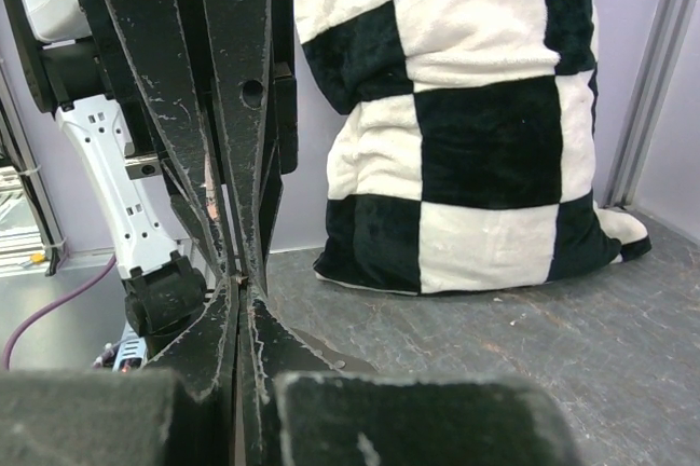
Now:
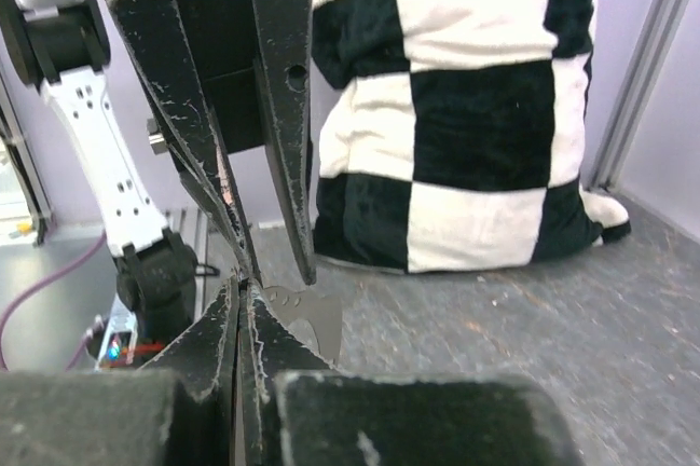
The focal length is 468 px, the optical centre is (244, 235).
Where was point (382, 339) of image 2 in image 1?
[397, 361]
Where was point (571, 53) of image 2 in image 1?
[574, 70]
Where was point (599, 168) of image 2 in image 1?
[613, 186]
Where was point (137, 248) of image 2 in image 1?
[144, 271]
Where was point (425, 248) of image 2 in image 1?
[438, 268]
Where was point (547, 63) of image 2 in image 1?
[550, 78]
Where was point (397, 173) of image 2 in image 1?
[405, 193]
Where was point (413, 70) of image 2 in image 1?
[417, 91]
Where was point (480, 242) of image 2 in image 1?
[494, 260]
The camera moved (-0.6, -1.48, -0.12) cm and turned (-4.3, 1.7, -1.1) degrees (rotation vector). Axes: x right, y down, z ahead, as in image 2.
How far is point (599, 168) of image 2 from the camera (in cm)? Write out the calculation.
Match in image 1: (613, 186)
Lens distortion: small
With the camera's turn undone = (613, 186) rotated by (4.3, -1.7, 1.1) degrees = (596, 159)
Shift in y = 159 - 168 = -9 px, too small to triangulate
Depth ≈ 83.1 cm
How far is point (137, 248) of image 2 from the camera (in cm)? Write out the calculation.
Match in image 1: (144, 271)
Lens distortion: small
With the camera's turn undone = (144, 271) rotated by (4.3, -1.7, 1.1) degrees = (129, 234)
Shift in y = 234 - 248 = -14 px
Pixels from centre = 234 - 235 = -1 px
Depth = (focal length · move down - pixels from centre · move ahead) / shift = (468 · (-1.48) - (-1) · (-0.12)) / (-14) = (-692.64 - 0.12) / (-14) = -692.76 / (-14) = 49.5 cm
